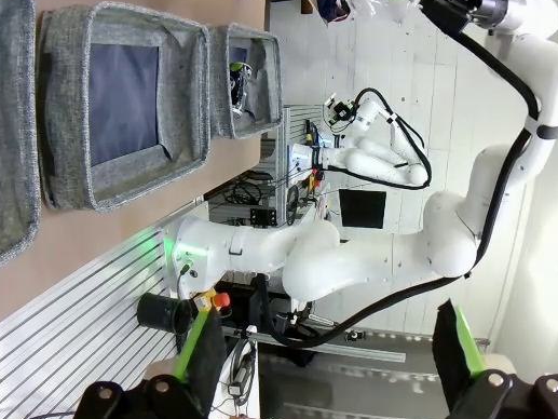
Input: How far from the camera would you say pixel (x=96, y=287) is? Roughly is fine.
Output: Approx. 27 in.
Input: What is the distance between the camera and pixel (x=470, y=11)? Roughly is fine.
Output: Approx. 17 in.
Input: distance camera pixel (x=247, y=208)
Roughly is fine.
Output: Approx. 85 in.
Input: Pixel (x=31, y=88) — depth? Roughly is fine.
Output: Approx. 10 in.
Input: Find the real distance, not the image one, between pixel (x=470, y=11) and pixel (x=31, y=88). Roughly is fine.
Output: Approx. 20 in.
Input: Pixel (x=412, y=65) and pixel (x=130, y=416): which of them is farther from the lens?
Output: Pixel (x=412, y=65).
